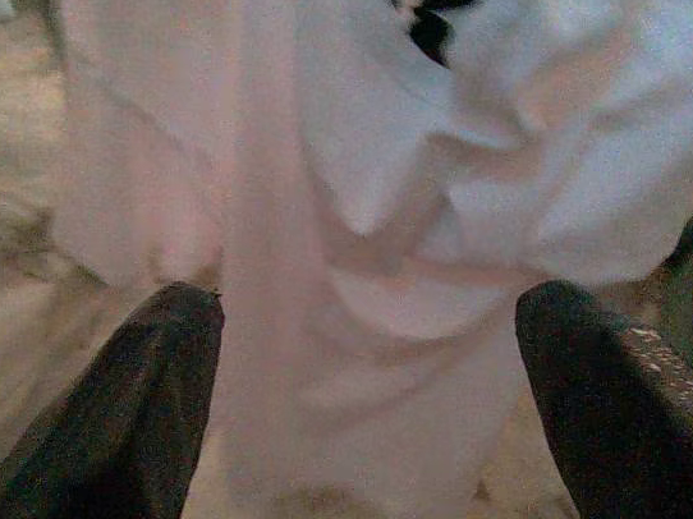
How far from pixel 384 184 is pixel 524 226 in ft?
0.271

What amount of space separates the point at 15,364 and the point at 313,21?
81.4 cm

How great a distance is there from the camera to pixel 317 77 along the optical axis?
28.9 centimetres

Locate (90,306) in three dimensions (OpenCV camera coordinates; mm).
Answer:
(-453, 83, 886)

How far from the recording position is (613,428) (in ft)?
0.235

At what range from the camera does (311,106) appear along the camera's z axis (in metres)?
0.299

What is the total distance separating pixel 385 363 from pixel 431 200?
0.548 feet

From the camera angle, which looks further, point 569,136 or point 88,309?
point 88,309

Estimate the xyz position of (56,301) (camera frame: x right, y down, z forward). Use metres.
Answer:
(-0.510, 0.073, 0.881)

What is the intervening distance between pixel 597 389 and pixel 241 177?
299mm

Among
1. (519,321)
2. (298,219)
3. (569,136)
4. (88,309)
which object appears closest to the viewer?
(519,321)

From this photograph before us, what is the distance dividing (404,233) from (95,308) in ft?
2.446

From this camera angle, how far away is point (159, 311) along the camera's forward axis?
0.260ft

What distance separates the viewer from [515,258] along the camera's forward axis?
305 mm

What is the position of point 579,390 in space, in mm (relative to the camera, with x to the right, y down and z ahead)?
(36, 20, 79)

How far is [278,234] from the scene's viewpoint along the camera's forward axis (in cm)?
36.7

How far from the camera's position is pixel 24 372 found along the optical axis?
815 mm

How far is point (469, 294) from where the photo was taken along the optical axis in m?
0.344

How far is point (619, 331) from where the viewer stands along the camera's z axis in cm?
7.3

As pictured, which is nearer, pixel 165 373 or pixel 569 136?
pixel 165 373

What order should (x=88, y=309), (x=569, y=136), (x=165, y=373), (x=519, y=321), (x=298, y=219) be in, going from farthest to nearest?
1. (x=88, y=309)
2. (x=298, y=219)
3. (x=569, y=136)
4. (x=519, y=321)
5. (x=165, y=373)

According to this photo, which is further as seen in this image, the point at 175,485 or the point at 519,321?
the point at 519,321

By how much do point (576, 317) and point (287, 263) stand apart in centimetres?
31.1
